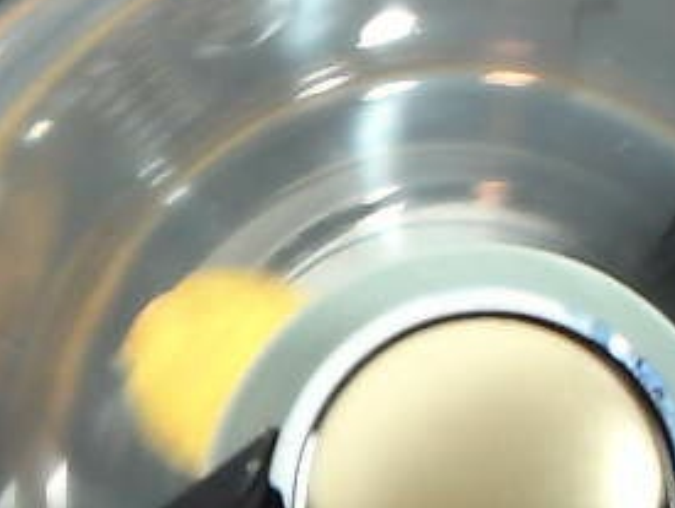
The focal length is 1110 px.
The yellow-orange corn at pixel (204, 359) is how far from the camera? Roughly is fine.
18 cm.
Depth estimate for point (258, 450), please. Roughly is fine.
12 cm.
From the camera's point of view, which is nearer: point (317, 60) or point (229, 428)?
Point (229, 428).
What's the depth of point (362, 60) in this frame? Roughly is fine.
18 cm.
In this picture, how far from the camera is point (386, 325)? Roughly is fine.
11 cm.
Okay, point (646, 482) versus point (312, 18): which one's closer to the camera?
Point (646, 482).
